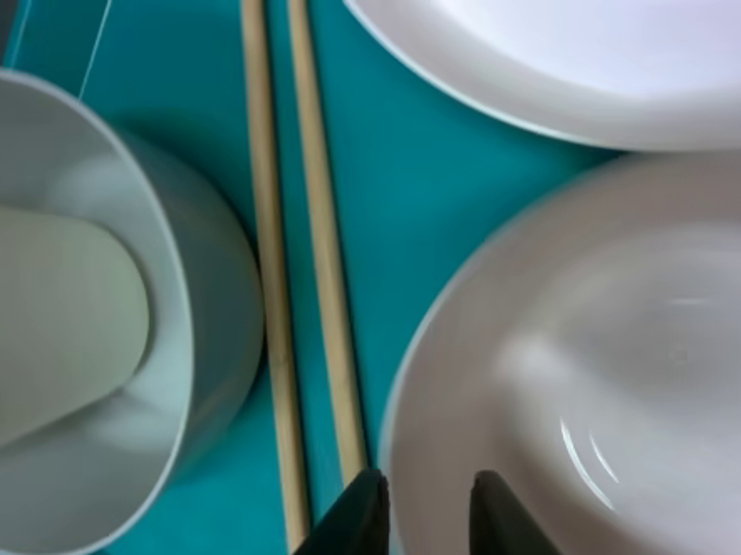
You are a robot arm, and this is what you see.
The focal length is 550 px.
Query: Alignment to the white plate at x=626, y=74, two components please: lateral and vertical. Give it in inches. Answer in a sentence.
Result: Depth aside, aligning with the white plate at x=626, y=74 needs a move of 1.8 inches to the right and 2.6 inches up.
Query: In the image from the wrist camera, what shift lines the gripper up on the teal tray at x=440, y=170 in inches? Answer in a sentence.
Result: In the plane normal to the approach direction, the tool must move to align with the teal tray by 0.1 inches to the right and 1.7 inches up.
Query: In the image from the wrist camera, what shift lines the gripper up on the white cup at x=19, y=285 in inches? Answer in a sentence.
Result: Centering the claw on the white cup at x=19, y=285 means moving it 3.9 inches to the left and 0.8 inches up.
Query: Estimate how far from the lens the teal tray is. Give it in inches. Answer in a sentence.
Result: Relative to the camera, the teal tray sits at a depth of 5.7 inches.
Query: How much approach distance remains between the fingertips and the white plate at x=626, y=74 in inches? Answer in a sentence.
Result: Counting only the direction the gripper points, the white plate at x=626, y=74 is ahead of the jaw tips by 2.5 inches.
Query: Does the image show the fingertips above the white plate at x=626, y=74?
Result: No.
